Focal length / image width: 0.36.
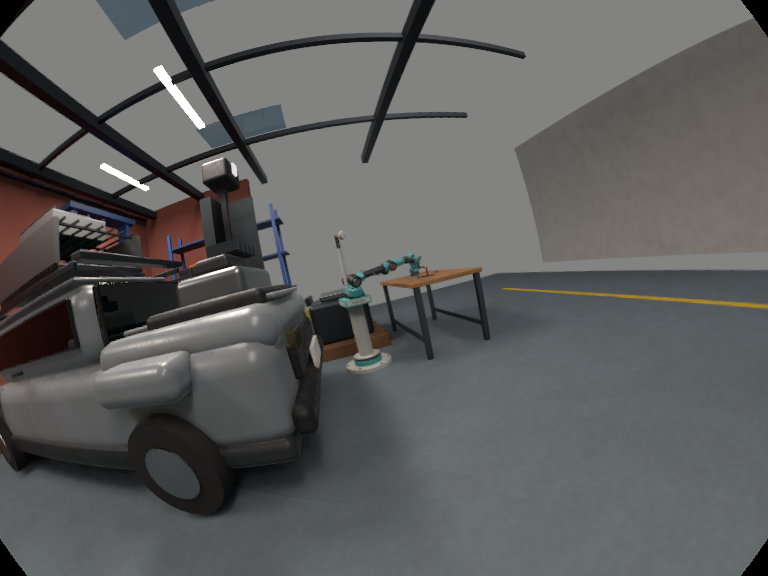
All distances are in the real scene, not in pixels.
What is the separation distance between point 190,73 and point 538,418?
5.085 meters

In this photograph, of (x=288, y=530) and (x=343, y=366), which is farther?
(x=343, y=366)

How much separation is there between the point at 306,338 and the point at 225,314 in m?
0.921

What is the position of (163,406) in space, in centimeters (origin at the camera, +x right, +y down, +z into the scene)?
(-112.1, 60.3, 99.9)

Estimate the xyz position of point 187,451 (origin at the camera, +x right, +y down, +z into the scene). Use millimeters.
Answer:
(-928, 772, 910)

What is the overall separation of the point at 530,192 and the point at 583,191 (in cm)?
250.9

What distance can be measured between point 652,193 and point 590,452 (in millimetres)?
7188

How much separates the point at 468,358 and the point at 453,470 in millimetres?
1569

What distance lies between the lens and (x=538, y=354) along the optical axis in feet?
7.336

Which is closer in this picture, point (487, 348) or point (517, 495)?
point (517, 495)

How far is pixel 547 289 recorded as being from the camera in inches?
185.43

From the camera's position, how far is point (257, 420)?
3.620 ft

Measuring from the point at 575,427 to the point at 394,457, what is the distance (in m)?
1.065

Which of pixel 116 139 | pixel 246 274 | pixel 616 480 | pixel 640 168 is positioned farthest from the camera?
pixel 640 168

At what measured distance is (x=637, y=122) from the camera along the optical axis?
12.592 feet

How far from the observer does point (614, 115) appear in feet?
14.447

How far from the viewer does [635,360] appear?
1455 mm

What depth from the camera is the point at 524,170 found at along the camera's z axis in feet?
28.693

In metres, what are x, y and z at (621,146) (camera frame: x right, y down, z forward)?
(6.185, -3.685, 4.622)

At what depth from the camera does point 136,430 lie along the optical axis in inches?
33.37

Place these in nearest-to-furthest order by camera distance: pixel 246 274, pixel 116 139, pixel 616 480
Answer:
pixel 616 480, pixel 246 274, pixel 116 139

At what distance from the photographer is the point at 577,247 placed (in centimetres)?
734.6

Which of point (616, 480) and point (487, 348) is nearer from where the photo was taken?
point (616, 480)
